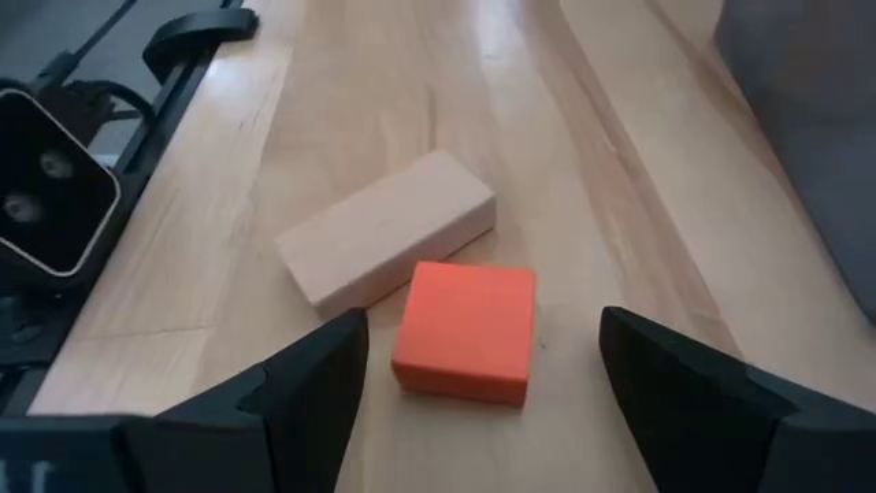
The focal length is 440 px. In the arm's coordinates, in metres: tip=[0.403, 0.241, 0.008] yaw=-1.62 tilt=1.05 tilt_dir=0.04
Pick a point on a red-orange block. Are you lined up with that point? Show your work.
Red-orange block: pixel (463, 343)
Spot straight below the gripper: (483, 324)
Error right in the picture ≈ -0.005 m
Error up in the picture ≈ -0.006 m
Picture right, in the arm's axes = (cos(yaw), sin(yaw)) = (cos(-1.62), sin(-1.62)) = (-0.049, -0.999)
Picture up, in the arm's axes = (-sin(yaw), cos(yaw)) = (0.999, -0.049)
Move = error right × picture right + error up × picture up = -0.005 × (-0.049, -0.999) + (-0.006) × (0.999, -0.049) = (-0.006, 0.005) m
Target = tip + move = (0.403, 0.241) + (-0.006, 0.005) = (0.397, 0.246) m
Distance to move = √((-0.006)² + 0.005²) = 0.008 m
Lined up (within 0.02 m)? 0.008 < 0.02, so yes
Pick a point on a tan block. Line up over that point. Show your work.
Tan block: pixel (405, 221)
Spot straight below the gripper: (483, 324)
Error right in the picture ≈ -0.021 m
Error up in the picture ≈ 0.035 m
Picture right, in the arm's axes = (cos(yaw), sin(yaw)) = (cos(-1.62), sin(-1.62)) = (-0.049, -0.999)
Picture up, in the arm's axes = (-sin(yaw), cos(yaw)) = (0.999, -0.049)
Move = error right × picture right + error up × picture up = -0.021 × (-0.049, -0.999) + 0.035 × (0.999, -0.049) = (0.036, 0.019) m
Target = tip + move = (0.403, 0.241) + (0.036, 0.019) = (0.439, 0.260) m
Distance to move = √(0.036² + 0.019²) = 0.041 m
Lined up to begin with (within 0.02 m)? 0.041 ≥ 0.02, so no
